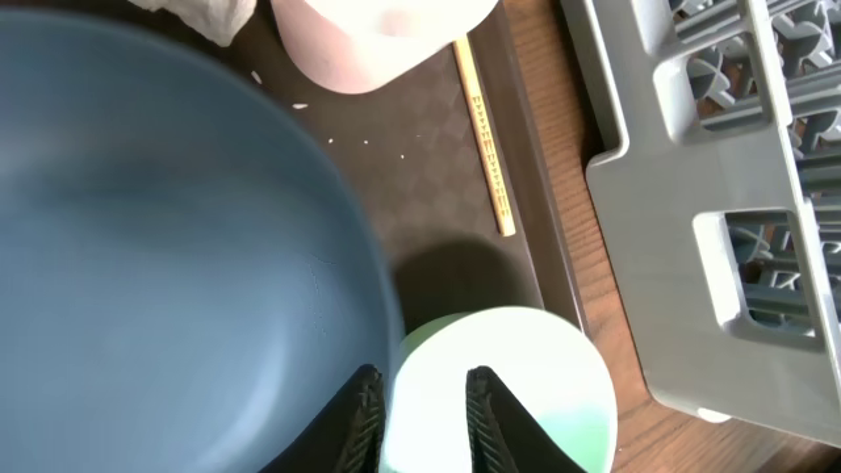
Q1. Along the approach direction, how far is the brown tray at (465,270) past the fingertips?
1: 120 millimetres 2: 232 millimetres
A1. 1

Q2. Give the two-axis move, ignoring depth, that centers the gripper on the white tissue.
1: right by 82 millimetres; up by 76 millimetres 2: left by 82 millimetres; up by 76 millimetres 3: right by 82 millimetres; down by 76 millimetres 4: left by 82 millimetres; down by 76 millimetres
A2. 2

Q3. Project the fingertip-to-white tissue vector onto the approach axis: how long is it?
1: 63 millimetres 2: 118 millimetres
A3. 2

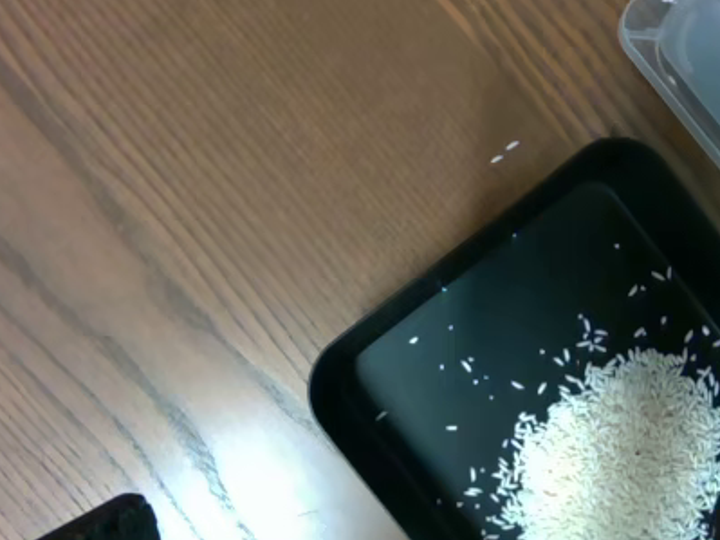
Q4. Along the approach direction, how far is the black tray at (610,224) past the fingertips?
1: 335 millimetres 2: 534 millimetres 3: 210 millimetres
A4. 3

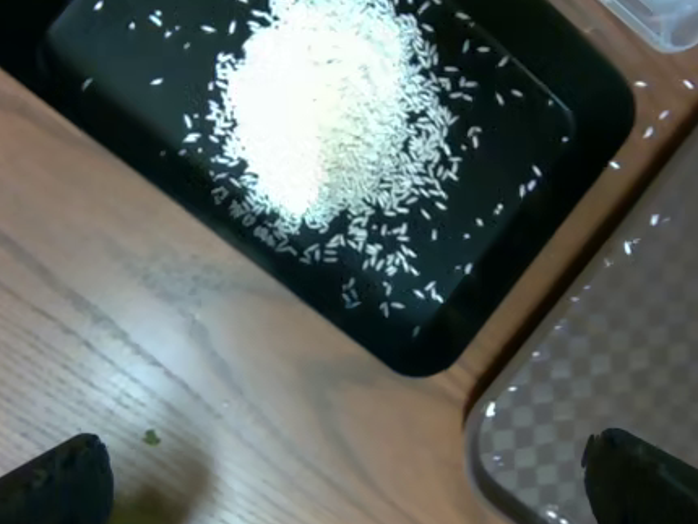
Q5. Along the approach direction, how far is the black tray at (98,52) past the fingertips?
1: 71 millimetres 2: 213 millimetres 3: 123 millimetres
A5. 2

